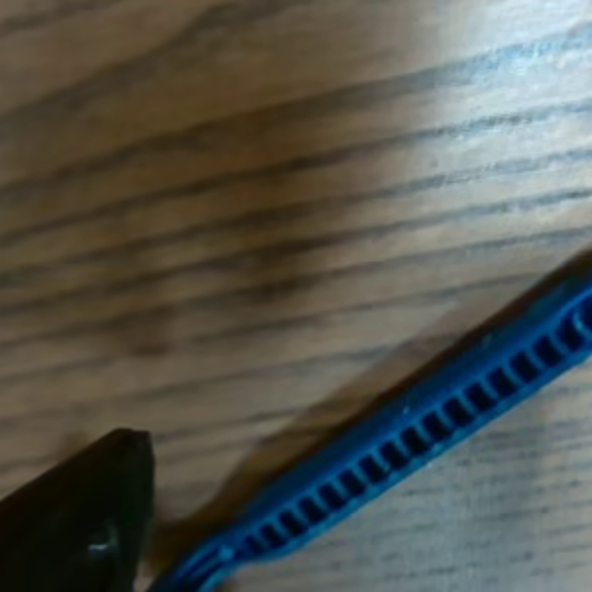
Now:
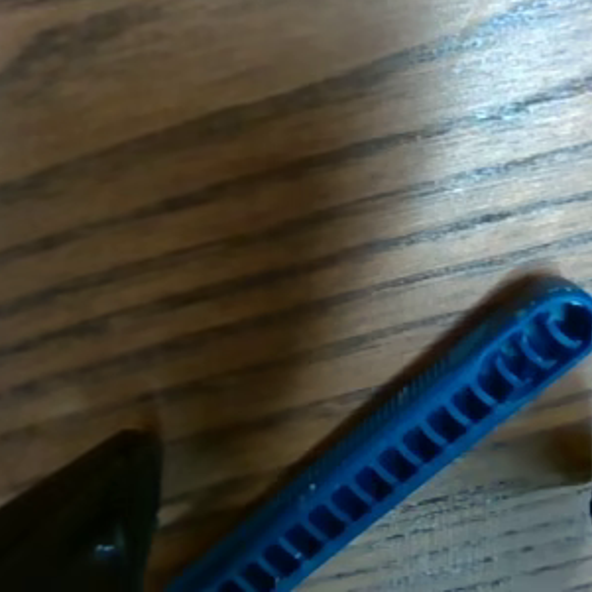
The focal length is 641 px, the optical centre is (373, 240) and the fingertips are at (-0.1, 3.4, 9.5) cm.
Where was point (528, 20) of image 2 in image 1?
out of view
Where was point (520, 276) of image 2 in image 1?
out of view
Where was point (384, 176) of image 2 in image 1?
[488, 152]
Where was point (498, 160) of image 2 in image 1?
[588, 145]
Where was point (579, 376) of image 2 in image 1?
out of view
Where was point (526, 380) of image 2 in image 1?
out of view
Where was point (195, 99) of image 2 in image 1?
[331, 74]
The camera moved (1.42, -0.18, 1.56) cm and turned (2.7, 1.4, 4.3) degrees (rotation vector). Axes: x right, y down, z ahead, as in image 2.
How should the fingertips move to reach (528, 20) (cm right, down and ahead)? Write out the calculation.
In image 1: out of view, so can't triangulate
Depth ≈ 8.9 cm
Right of the camera = (x - centre x) * depth / focal length = (528 - 373) * 8.9 / 641 = 2.2 cm
Down from the camera = (y - centre y) * depth / focal length = (20 - 240) * 8.9 / 641 = -3.1 cm
Offset = (right, down, depth) - fingertips = (2.2, -3.1, 8.9) - (-0.1, 3.4, 9.5) = (2.3, -6.5, -0.6) cm
Between the fingers? no
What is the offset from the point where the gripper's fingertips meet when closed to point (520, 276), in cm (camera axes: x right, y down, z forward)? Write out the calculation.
In image 1: out of view, so can't triangulate
Depth ≈ 9.7 cm
Right of the camera = (x - centre x) * depth / focal length = (520 - 373) * 9.7 / 641 = 2.2 cm
Down from the camera = (y - centre y) * depth / focal length = (276 - 240) * 9.7 / 641 = 0.5 cm
Offset = (right, down, depth) - fingertips = (2.2, 0.5, 9.7) - (-0.1, 3.4, 9.5) = (2.3, -2.9, 0.2) cm
Between the fingers? no
